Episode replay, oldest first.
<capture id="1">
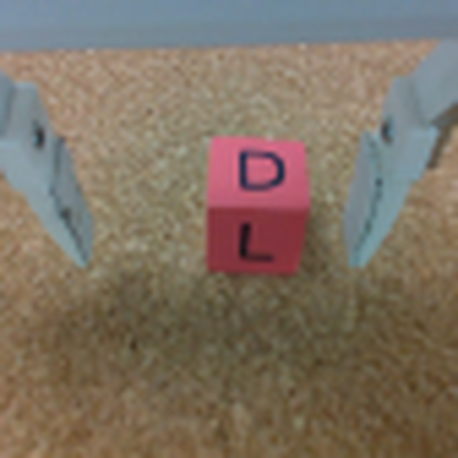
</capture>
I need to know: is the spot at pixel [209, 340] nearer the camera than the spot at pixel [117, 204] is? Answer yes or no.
Yes
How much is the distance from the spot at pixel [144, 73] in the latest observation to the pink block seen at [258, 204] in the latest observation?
13.5 centimetres
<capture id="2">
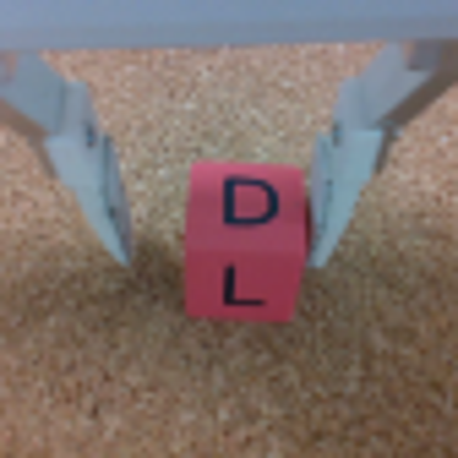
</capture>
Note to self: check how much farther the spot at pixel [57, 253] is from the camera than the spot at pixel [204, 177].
2.6 centimetres
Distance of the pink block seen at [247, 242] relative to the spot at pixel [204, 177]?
2.5 centimetres
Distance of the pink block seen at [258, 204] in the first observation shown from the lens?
18.3 centimetres
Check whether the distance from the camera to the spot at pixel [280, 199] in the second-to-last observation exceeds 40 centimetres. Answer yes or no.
No
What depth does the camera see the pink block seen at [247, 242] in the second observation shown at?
15.5 centimetres
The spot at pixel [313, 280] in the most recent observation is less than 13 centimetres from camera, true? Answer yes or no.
No
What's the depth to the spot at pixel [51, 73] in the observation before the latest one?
28.3 centimetres
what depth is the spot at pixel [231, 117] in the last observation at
24.3 centimetres
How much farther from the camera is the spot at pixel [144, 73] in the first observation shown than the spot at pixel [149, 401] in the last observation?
12.4 centimetres
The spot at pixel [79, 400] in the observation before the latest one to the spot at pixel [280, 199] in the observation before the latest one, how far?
8.9 centimetres
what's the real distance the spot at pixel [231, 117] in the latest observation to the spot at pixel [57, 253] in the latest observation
9.5 centimetres
